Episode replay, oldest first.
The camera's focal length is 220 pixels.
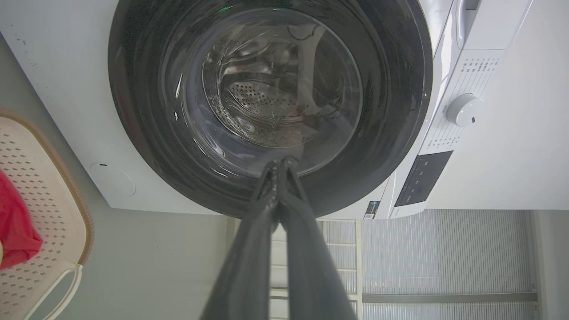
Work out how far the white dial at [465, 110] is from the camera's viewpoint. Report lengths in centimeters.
36.5 cm
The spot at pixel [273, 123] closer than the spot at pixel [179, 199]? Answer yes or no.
yes
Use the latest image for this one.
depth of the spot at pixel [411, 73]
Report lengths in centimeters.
30.4 cm
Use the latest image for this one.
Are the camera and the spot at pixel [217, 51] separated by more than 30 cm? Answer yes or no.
yes
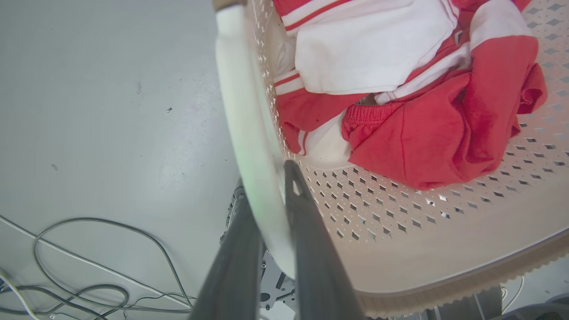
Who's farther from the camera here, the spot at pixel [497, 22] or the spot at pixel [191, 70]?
the spot at pixel [191, 70]
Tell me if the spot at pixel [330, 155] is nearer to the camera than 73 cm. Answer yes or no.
yes
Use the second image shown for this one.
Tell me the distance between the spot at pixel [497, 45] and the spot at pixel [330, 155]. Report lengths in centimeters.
19.9 cm
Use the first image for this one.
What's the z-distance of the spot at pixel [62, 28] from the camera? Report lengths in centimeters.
33.1 cm
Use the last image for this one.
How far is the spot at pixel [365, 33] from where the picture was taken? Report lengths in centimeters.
21.2 cm
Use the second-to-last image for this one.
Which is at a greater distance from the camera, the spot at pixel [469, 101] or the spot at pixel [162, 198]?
the spot at pixel [162, 198]
